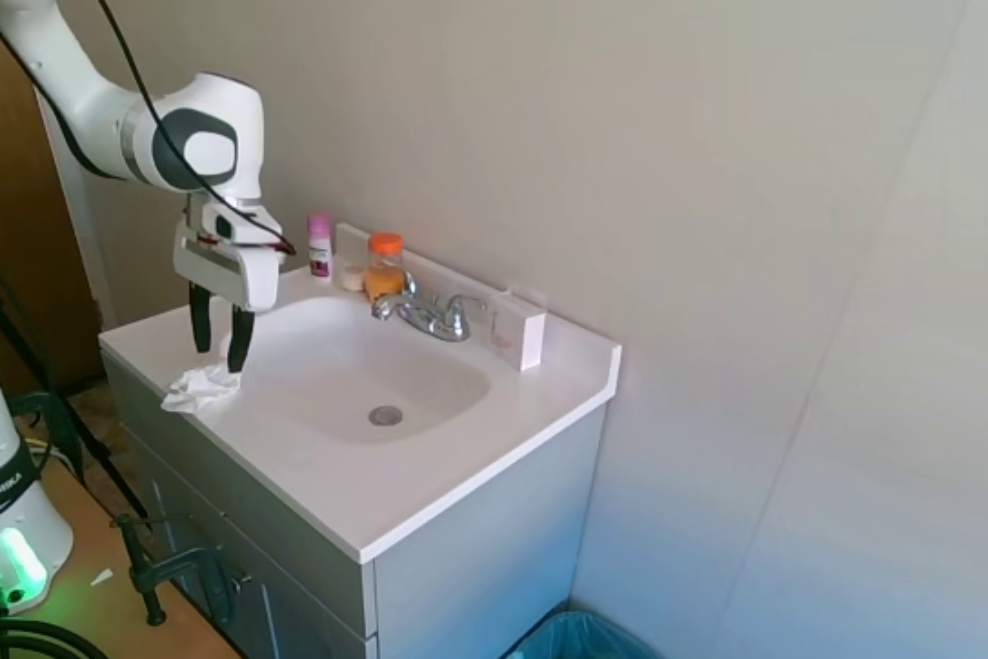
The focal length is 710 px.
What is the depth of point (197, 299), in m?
0.958
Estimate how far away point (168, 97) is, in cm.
76.5
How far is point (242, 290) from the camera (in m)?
0.861
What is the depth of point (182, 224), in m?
0.936
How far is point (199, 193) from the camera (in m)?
0.848
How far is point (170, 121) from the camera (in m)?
0.740
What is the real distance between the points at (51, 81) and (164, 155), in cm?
13.2
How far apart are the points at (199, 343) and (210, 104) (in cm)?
32.0
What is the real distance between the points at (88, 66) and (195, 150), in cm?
14.4
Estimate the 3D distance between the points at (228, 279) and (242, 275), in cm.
3.6
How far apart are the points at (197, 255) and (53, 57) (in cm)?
26.5
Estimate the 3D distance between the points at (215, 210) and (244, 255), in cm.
6.7
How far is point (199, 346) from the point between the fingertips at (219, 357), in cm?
4.1
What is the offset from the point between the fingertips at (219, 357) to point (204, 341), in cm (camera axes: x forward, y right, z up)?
2.0, -2.7, 2.4
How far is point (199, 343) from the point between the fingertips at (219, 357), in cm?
4.2
